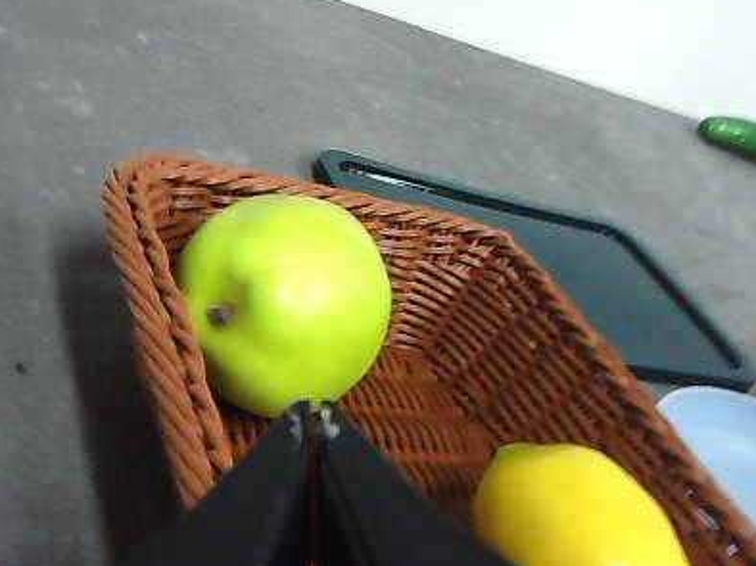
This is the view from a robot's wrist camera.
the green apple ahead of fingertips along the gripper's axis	12.3 cm.
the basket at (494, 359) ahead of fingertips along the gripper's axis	21.2 cm.
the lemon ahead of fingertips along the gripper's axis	9.5 cm.
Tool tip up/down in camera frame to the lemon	Down.
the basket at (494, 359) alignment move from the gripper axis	7.6 cm to the right; 9.8 cm down.
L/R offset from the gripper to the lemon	7.1 cm to the right.
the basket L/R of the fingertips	Right.
